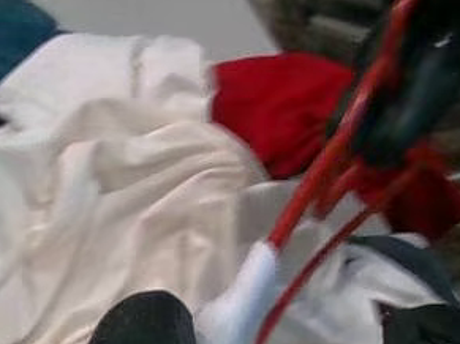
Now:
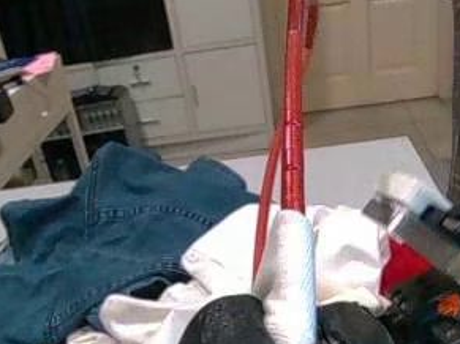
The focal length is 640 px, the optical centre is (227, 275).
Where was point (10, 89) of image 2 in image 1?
out of view
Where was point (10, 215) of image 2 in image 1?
out of view
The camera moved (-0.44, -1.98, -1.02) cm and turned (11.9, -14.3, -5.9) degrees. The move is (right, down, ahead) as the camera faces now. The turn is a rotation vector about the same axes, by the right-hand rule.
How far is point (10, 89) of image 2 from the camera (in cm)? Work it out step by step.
Same point in image 1: out of view, so can't triangulate
Depth ≈ 131.7 cm
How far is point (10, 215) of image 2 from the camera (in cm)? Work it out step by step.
Same point in image 1: out of view, so can't triangulate
Depth ≈ 66.6 cm
